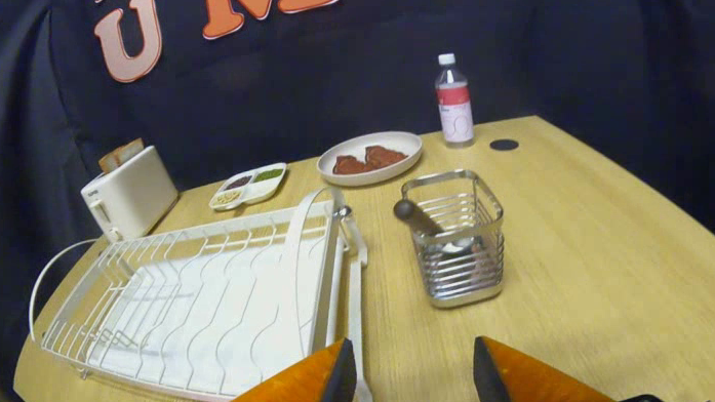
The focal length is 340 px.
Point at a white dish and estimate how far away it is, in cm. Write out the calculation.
Position in the image: (403, 142)
Edge pixels: (319, 172), (422, 146)
Size in the image = sqrt((422 - 319)^2 + (172 - 146)^2) = 106 px
True size: about 19.7 cm
Distance = focal length * true size / size in the image = 340 * 19.7 / 106 = 63.2 cm
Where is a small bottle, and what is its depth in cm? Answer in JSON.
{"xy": [453, 85], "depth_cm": 54.3}
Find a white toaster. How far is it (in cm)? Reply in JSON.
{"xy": [130, 196], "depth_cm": 48.7}
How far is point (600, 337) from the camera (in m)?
0.207
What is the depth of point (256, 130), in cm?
75.0
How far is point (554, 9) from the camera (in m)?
0.581
